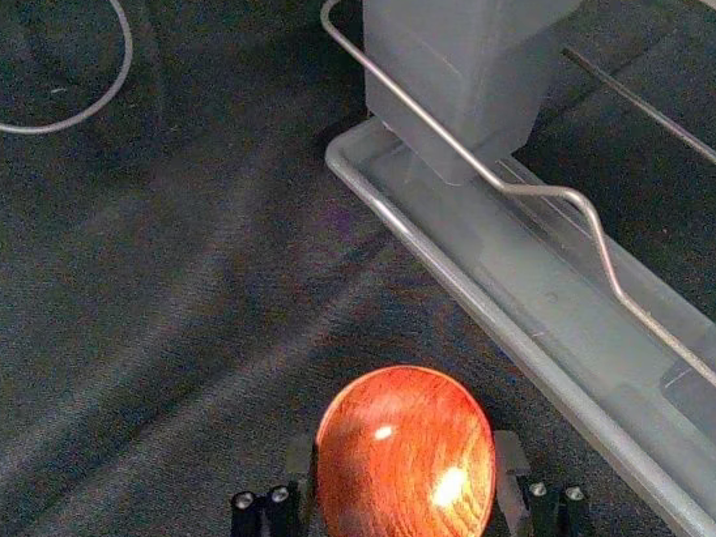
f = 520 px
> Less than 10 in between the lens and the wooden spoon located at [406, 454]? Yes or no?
yes
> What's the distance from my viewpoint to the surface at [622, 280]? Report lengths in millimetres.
approximately 213 mm
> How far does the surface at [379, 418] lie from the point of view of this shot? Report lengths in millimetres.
approximately 176 mm
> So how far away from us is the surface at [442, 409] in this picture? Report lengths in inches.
approximately 6.8 in
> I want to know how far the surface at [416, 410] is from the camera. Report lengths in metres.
approximately 0.174 m
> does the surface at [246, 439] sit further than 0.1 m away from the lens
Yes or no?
yes
